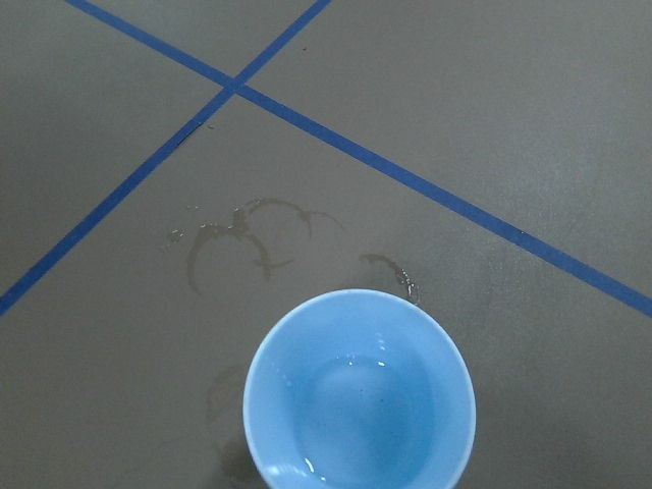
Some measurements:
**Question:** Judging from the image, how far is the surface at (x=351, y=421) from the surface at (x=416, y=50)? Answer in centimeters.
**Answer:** 25.9

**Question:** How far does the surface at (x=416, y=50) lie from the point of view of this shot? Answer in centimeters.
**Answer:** 34.2

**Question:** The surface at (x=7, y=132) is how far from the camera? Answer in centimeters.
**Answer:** 32.8

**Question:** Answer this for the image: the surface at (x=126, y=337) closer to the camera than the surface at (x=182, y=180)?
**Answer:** yep

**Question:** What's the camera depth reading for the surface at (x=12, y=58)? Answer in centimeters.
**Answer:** 36.1

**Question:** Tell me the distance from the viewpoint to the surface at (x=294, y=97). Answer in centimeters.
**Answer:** 32.8

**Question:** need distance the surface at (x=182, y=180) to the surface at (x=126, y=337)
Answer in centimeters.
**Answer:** 10.4

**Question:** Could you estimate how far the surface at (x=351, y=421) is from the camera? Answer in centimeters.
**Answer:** 22.6

